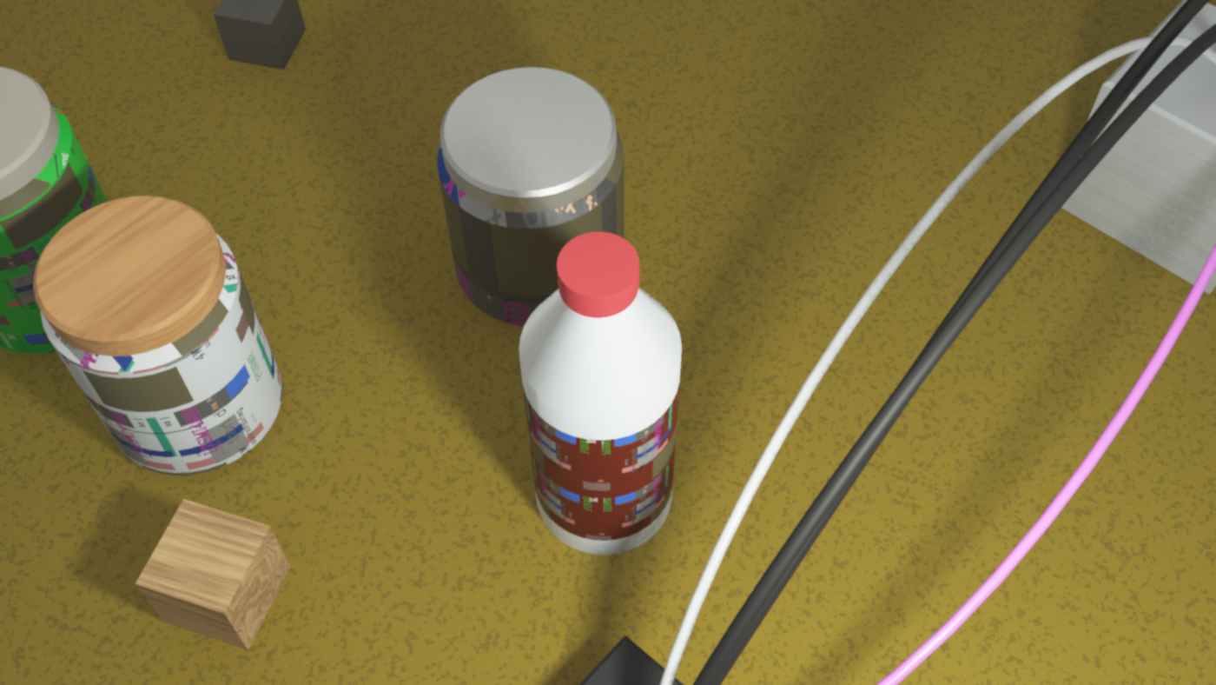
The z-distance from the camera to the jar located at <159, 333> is 54 centimeters.
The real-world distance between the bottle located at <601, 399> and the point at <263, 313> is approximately 26 centimeters.
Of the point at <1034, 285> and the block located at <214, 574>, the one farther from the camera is the point at <1034, 285>.
